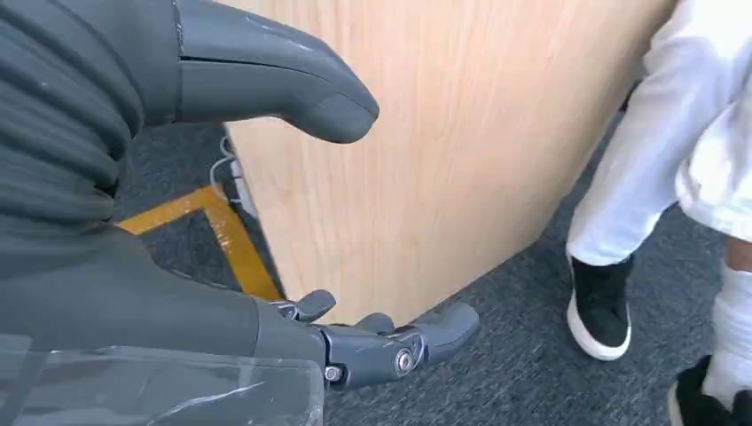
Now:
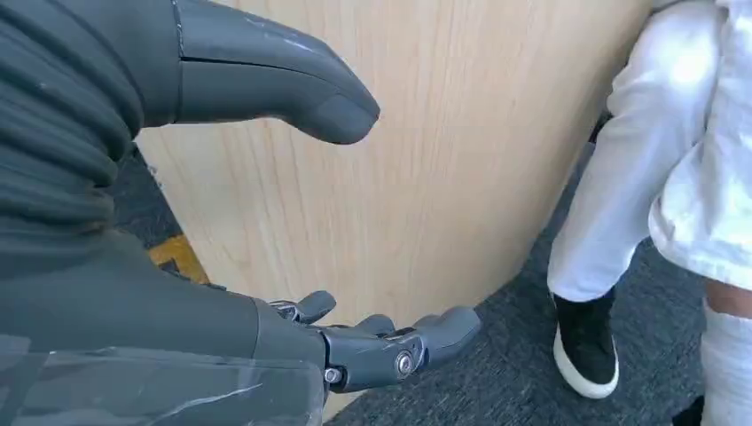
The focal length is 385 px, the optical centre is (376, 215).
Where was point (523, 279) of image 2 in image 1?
[542, 244]
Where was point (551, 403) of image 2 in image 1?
[560, 362]
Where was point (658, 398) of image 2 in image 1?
[667, 364]
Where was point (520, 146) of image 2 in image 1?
[551, 102]
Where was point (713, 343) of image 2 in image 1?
[727, 302]
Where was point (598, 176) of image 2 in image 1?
[627, 136]
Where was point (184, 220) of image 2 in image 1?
[239, 141]
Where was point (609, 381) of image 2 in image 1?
[620, 344]
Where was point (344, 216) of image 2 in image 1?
[379, 155]
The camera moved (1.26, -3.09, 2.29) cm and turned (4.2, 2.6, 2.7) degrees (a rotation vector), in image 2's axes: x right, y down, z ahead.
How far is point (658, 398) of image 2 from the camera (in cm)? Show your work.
In image 1: (667, 364)
Lens distortion: small
Corrected for the turn = (667, 364) rotated by (-4.2, -2.6, -2.7) degrees = (656, 378)
Disparity in y = 378 - 398 = -20 px
Pixels from centre = 378 - 215 = 163 px
Depth = (focal length * move down - pixels from centre * move ahead) / disparity = (385 * (-3.09) - 163 * 2.29) / (-20) = (-1189.65 - 373.27) / (-20) = -1562.92 / (-20) = 78.1 cm
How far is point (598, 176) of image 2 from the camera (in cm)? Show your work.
In image 1: (627, 136)
Lens distortion: small
Corrected for the turn = (627, 136) rotated by (-4.2, -2.6, -2.7) degrees = (597, 156)
Disparity in y = 156 - 176 = -20 px
Pixels from centre = 156 - 215 = -59 px
Depth = (focal length * move down - pixels from centre * move ahead) / disparity = (385 * (-3.09) - (-59) * 2.29) / (-20) = (-1189.65 - (-135.11)) / (-20) = -1054.54 / (-20) = 52.7 cm
